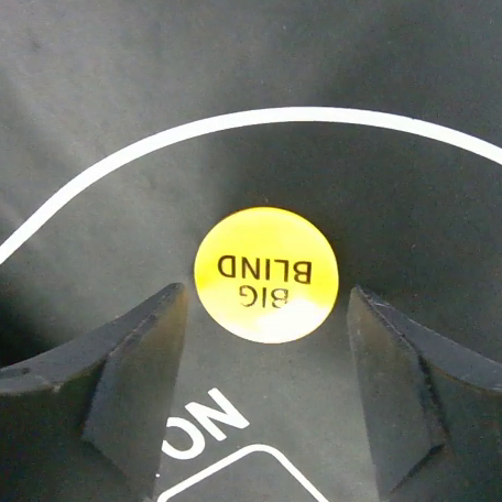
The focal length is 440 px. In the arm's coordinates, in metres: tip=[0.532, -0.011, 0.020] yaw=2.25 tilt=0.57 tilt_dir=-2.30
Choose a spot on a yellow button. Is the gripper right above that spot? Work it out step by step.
Yellow button: pixel (268, 283)
Going straight down, the gripper lands at: (267, 295)
Error right in the picture: about 0.000 m
Error up in the picture: about 0.006 m
Picture right, in the arm's axes = (cos(yaw), sin(yaw)) = (cos(2.25), sin(2.25)) = (-0.628, 0.778)
Picture up, in the arm's axes = (-sin(yaw), cos(yaw)) = (-0.778, -0.628)
Move = error right * picture right + error up * picture up = 0.000 * (-0.628, 0.778) + 0.006 * (-0.778, -0.628) = (-0.005, -0.004) m
Target = tip + move = (0.532, -0.011) + (-0.005, -0.004) = (0.527, -0.015) m
Distance to move = sqrt((-0.005)^2 + (-0.004)^2) = 0.006 m
Lined up (within 0.02 m)? 0.006 < 0.02, so yes
